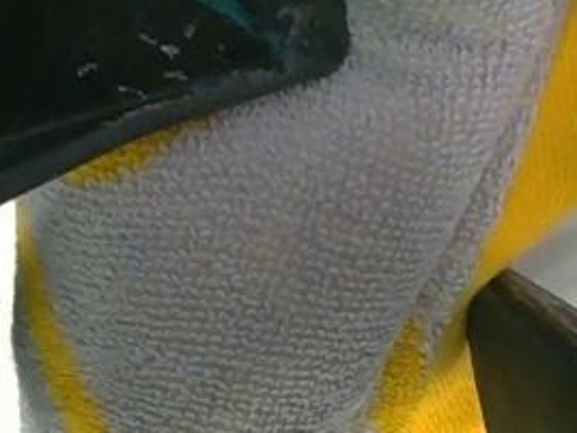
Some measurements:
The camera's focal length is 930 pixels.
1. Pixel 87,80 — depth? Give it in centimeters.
Roughly 10 centimeters.
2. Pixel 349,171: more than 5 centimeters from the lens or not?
Yep.
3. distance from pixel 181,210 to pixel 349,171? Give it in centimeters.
Roughly 2 centimeters.
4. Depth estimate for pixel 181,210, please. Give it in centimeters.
Roughly 11 centimeters.
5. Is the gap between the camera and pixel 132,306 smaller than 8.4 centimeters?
Nope.
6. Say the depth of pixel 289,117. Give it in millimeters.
Roughly 112 millimeters.
